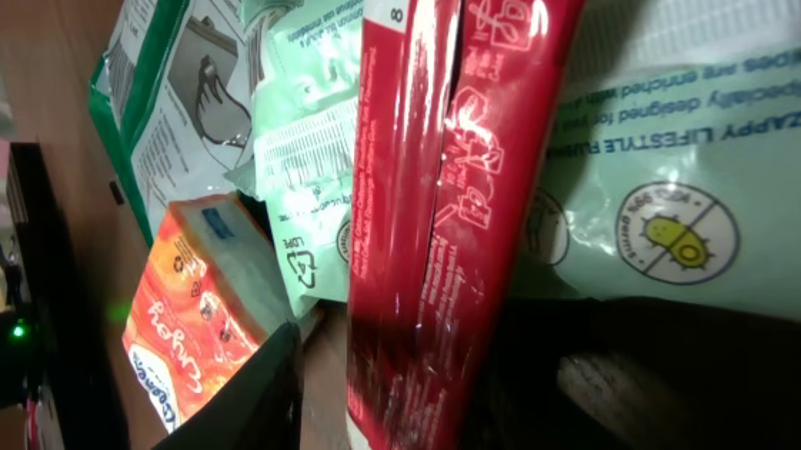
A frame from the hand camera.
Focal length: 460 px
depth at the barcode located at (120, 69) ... 19.5 cm.
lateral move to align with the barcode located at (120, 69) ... Left: 11.0 cm.
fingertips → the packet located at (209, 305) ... 4.7 cm.
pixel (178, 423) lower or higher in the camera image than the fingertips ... Lower.
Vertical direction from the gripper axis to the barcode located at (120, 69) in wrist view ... Up.
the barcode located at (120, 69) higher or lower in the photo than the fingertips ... Higher.
